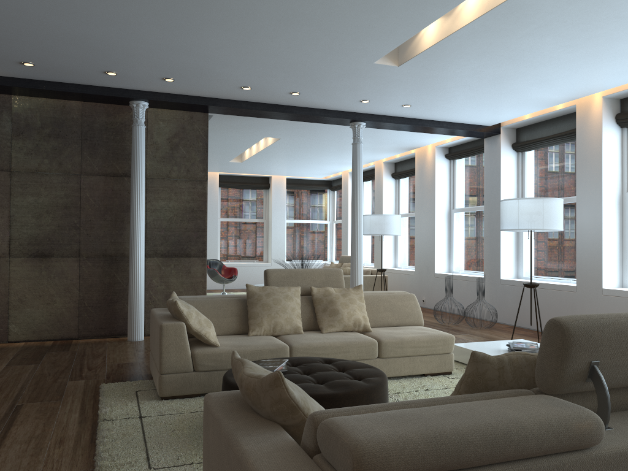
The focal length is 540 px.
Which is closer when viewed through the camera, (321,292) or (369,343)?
(369,343)

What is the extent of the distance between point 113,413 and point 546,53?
4826 millimetres

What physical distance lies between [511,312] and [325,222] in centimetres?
794

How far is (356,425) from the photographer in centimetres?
143

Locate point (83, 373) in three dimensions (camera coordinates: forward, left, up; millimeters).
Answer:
(4877, 2070, -1240)

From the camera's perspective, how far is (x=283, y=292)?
486 centimetres

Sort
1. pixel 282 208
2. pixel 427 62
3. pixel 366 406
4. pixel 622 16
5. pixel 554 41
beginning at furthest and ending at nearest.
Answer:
pixel 282 208 → pixel 427 62 → pixel 554 41 → pixel 622 16 → pixel 366 406

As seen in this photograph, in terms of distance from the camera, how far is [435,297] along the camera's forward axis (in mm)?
9918

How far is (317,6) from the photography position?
164 inches

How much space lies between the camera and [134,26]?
15.0ft

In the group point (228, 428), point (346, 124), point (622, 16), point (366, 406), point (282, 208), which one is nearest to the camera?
point (366, 406)

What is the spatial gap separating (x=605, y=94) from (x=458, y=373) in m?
4.03

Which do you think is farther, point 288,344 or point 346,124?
point 346,124

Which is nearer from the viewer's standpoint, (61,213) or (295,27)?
(295,27)

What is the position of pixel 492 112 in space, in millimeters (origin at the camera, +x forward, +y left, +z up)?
(7416, -2438, 1677)

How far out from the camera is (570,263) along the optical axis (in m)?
7.45

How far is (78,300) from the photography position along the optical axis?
6.60 metres

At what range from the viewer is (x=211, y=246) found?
13.9 m

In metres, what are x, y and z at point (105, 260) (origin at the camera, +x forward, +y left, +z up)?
(6.71, 2.58, -0.31)

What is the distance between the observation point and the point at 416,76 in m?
5.88

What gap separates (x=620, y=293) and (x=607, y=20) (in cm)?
333

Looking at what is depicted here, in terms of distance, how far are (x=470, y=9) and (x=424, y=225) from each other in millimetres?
6163

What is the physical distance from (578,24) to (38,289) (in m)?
6.25
